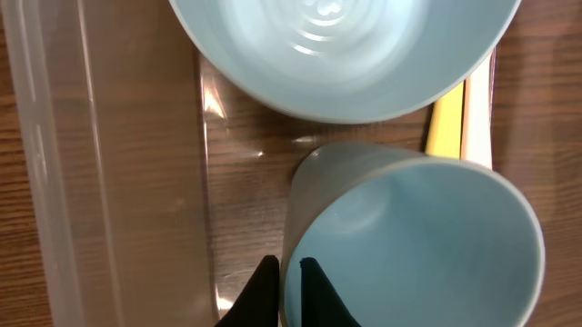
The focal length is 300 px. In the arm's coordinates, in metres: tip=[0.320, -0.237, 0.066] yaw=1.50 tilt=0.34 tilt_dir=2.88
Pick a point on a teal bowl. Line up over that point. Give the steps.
Teal bowl: at (336, 45)
Where the gripper would land: (281, 207)
Gap right in the picture ≈ 0.025 m
Gap up in the picture ≈ 0.085 m
Picture right, in the arm's axes = (cos(yaw), sin(yaw)) = (cos(1.50), sin(1.50)) = (0.071, 0.997)
Picture up, in the arm's axes = (-sin(yaw), cos(yaw)) = (-0.997, 0.071)
Move = gap right * picture right + gap up * picture up = 0.025 * (0.071, 0.997) + 0.085 * (-0.997, 0.071) = (-0.083, 0.031) m
Target = tip + move = (0.320, -0.237) + (-0.083, 0.031) = (0.237, -0.206) m
Distance to move = sqrt((-0.083)^2 + 0.031^2) = 0.089 m
Already lined up (within 0.02 m)? 0.089 >= 0.02, so no
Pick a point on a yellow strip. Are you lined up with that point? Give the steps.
Yellow strip: at (446, 118)
Where the gripper would land: (281, 207)
Gap right in the picture ≈ 0.088 m
Gap up in the picture ≈ 0.051 m
Picture right, in the arm's axes = (cos(yaw), sin(yaw)) = (cos(1.50), sin(1.50)) = (0.071, 0.997)
Picture up, in the arm's axes = (-sin(yaw), cos(yaw)) = (-0.997, 0.071)
Move = gap right * picture right + gap up * picture up = 0.088 * (0.071, 0.997) + 0.051 * (-0.997, 0.071) = (-0.045, 0.091) m
Target = tip + move = (0.320, -0.237) + (-0.045, 0.091) = (0.275, -0.146) m
Distance to move = sqrt((-0.045)^2 + 0.091^2) = 0.102 m
Lined up (within 0.02 m)? 0.102 >= 0.02, so no
